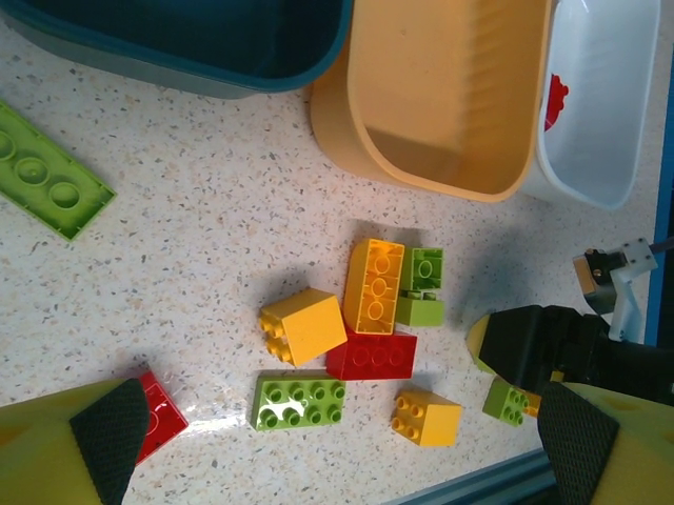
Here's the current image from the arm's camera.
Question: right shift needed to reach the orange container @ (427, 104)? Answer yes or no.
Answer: Yes

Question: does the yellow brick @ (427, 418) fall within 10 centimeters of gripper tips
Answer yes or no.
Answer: No

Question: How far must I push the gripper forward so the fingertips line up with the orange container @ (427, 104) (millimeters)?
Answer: Around 270 millimeters

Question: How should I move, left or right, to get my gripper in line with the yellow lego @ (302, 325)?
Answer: Left

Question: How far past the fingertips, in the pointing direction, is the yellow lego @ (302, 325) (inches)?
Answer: Around 4.9 inches

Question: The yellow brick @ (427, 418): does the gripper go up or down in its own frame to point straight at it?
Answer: Down

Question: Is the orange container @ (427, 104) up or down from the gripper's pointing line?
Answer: Up

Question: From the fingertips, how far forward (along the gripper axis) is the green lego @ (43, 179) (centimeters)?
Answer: Around 11.2 centimeters

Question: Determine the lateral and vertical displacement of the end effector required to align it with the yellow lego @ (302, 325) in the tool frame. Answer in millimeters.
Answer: Left: 23 millimeters, down: 74 millimeters

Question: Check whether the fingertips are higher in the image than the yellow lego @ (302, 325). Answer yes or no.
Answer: No

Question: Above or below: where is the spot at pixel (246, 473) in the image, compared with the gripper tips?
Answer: Below

